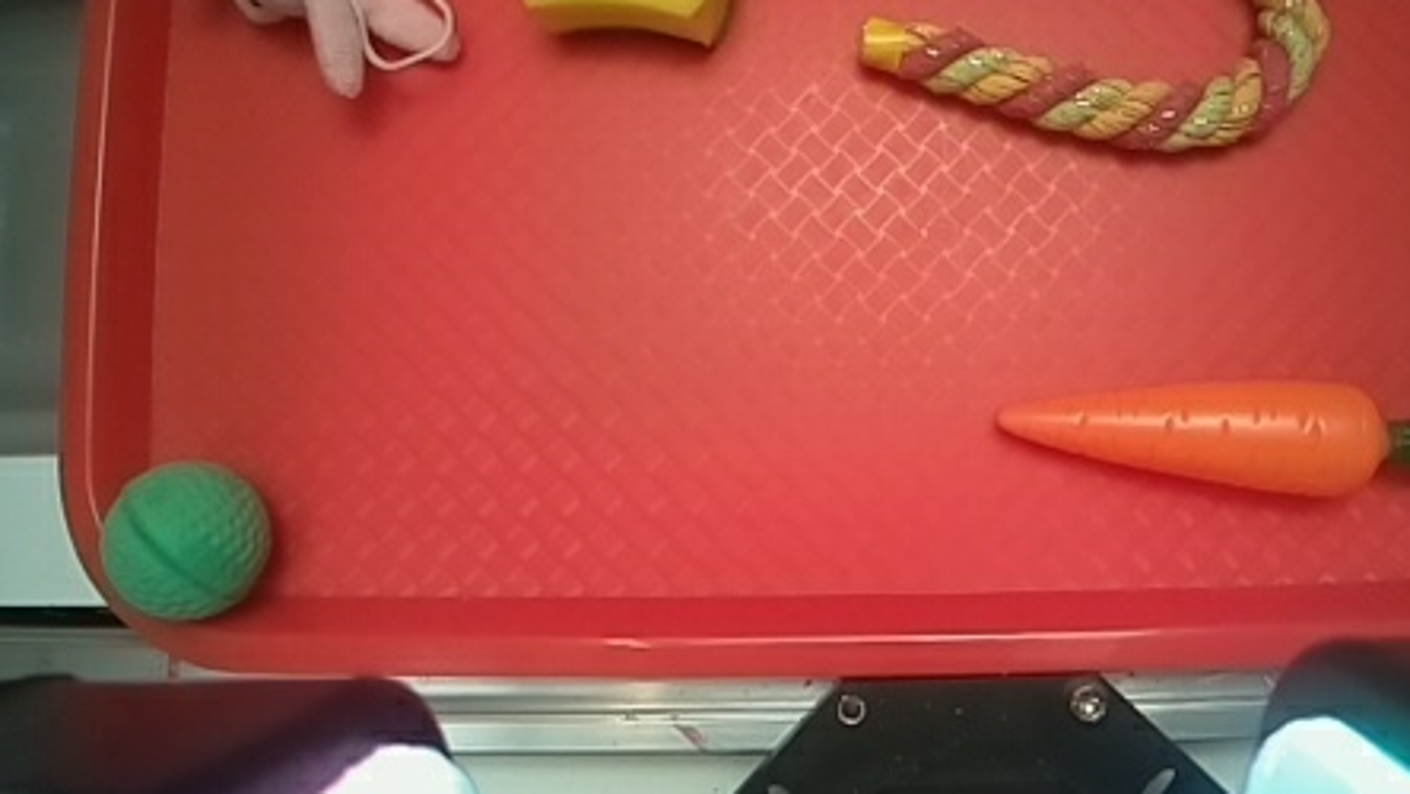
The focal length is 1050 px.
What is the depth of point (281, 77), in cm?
28.6
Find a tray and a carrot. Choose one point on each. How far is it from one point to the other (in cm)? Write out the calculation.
Tray: at (658, 322), depth: about 28.0 cm
Carrot: at (1233, 436), depth: about 25.9 cm
Offset across the image: about 14.9 cm
Depth offset = 28.0 - 25.9 = 2.1 cm
Distance = sqrt(offset across the image^2 + depth offset^2) = sqrt(14.9^2 + 2.1^2) = 15.0 cm
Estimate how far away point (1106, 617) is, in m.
0.264
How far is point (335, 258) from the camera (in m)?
0.282
